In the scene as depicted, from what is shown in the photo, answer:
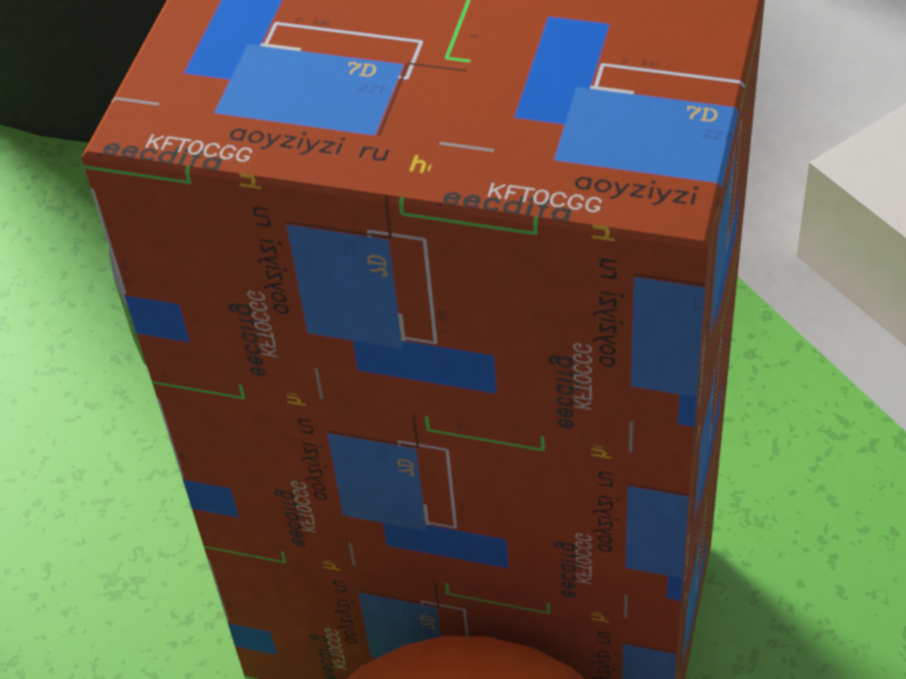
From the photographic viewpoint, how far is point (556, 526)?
1.012ft

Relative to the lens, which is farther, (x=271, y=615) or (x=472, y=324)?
(x=271, y=615)

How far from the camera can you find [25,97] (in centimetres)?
49.3

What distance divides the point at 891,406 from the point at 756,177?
8.3 centimetres

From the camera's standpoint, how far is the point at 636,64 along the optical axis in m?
0.268

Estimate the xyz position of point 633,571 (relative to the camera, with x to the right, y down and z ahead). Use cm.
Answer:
(3.2, 4.2, 31.3)

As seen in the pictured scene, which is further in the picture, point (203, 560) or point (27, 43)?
point (27, 43)

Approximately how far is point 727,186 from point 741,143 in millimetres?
19

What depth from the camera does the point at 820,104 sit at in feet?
1.623

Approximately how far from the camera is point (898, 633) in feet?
1.267

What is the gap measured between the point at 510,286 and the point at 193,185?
0.164 feet

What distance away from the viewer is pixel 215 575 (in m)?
0.355

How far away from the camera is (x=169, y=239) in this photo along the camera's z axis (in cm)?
27.3

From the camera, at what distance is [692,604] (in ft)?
1.181

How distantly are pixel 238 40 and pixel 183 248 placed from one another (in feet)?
0.113

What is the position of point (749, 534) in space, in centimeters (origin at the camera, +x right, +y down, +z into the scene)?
(6.9, 4.5, 40.5)

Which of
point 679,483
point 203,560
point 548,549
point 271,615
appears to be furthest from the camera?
point 203,560

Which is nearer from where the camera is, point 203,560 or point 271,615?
point 271,615

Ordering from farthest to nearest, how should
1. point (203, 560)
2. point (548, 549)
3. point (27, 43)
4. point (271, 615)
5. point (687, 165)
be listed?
point (27, 43) > point (203, 560) > point (271, 615) > point (548, 549) > point (687, 165)

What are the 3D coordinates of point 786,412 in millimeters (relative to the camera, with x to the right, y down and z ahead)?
(82, 18, 426)

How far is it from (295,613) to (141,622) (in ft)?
0.188

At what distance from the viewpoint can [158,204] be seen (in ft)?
0.877

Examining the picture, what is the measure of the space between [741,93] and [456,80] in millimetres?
43
